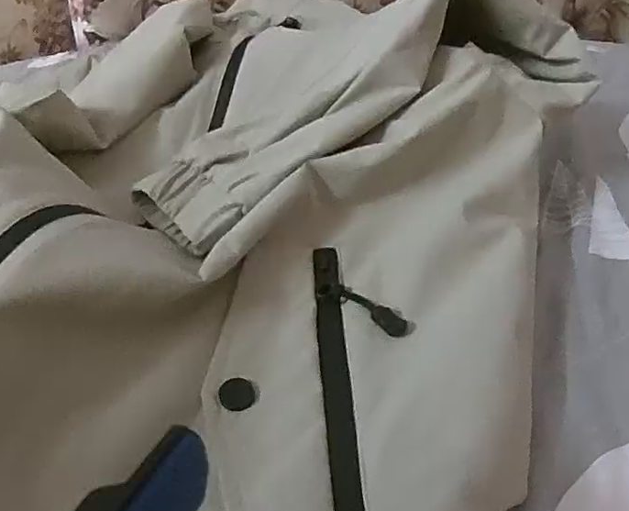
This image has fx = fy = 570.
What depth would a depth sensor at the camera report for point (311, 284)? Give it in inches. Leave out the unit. 9.9
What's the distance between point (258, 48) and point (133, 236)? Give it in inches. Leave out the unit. 9.2
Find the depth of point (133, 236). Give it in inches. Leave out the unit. 9.5
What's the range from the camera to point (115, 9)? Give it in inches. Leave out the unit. 23.5
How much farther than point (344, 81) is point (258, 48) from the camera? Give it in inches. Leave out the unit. 5.1
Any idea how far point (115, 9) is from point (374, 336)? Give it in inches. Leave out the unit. 22.0
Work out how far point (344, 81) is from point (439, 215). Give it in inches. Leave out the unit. 3.6
